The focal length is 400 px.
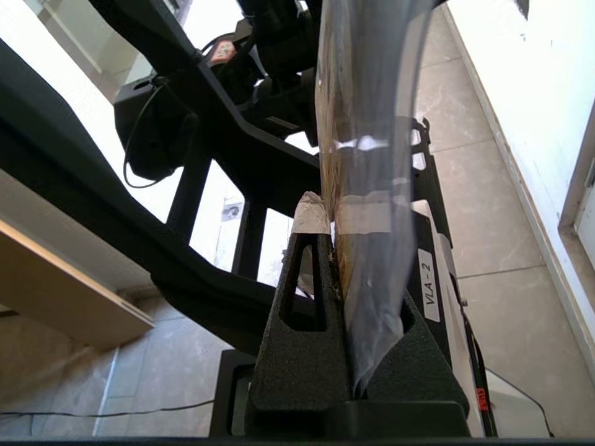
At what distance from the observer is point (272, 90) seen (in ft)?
1.538

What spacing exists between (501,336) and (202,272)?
1369 millimetres

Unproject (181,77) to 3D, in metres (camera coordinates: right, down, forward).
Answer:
(-0.046, -0.059, 0.161)

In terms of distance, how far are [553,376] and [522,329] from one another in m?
0.156

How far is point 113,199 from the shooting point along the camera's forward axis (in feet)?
0.357

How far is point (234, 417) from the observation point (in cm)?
45.1

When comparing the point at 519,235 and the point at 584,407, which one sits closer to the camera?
the point at 584,407

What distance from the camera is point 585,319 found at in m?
1.118

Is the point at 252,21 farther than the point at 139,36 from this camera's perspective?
Yes

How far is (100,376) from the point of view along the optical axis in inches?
66.69

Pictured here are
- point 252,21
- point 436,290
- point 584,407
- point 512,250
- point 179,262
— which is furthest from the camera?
point 512,250

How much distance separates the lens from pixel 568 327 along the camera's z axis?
1.196 metres

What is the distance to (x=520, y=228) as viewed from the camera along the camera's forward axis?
1.442 metres

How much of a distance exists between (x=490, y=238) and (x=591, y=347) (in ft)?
1.638

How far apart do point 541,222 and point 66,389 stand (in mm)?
2006

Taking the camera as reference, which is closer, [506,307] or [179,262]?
[179,262]

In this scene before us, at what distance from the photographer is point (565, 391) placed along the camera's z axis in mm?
1112

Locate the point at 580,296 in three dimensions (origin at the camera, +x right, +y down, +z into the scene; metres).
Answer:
(0.818, 0.213, 1.150)

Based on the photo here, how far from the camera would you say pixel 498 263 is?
1412 millimetres

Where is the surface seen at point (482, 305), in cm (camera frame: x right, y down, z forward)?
(62.8, 27.9, 135.6)

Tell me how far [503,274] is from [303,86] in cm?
121.1

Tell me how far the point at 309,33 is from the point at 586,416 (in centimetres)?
122.3

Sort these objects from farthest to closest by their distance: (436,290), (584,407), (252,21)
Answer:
(584,407) > (252,21) > (436,290)
